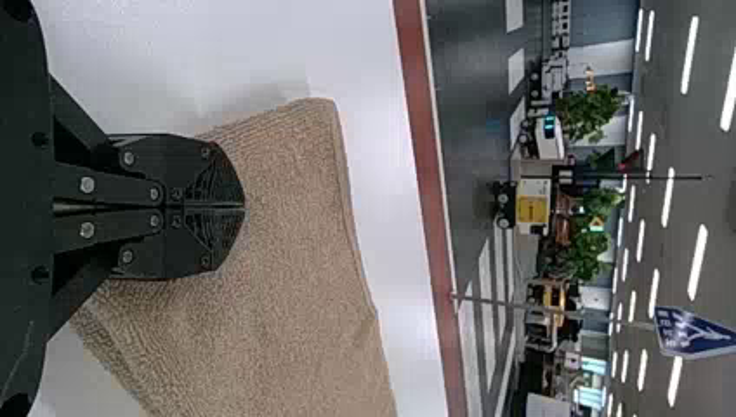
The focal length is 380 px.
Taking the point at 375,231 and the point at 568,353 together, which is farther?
the point at 568,353

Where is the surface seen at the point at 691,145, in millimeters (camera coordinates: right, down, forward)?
(5231, -1000, 6016)

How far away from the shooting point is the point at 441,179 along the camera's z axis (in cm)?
331.7

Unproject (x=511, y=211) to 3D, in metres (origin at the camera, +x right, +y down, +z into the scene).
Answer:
(2.020, 0.059, 5.307)

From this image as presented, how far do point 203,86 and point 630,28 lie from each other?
1486.3 cm

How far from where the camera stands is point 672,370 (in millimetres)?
5831

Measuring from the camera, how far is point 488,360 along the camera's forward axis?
16.883 ft

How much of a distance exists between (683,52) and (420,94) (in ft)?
22.766

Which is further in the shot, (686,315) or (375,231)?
(686,315)

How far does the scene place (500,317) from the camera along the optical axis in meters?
5.781

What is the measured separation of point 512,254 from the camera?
6620mm

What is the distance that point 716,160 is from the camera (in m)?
5.055

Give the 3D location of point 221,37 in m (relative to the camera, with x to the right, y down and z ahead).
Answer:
(-0.083, -0.096, 0.212)

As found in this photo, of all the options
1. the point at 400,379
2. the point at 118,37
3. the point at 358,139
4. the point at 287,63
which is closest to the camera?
the point at 118,37

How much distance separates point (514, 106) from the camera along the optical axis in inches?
259.04

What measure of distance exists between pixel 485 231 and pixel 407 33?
117.58 inches

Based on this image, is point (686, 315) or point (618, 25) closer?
point (686, 315)

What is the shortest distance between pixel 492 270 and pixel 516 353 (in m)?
3.106

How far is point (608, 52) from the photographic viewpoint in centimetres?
1188.7

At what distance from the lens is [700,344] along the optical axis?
8.063 ft

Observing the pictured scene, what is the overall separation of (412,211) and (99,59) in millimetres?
333

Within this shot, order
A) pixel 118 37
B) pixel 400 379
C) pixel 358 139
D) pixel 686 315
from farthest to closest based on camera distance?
pixel 686 315 > pixel 400 379 > pixel 358 139 > pixel 118 37

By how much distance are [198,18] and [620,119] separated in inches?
537.27
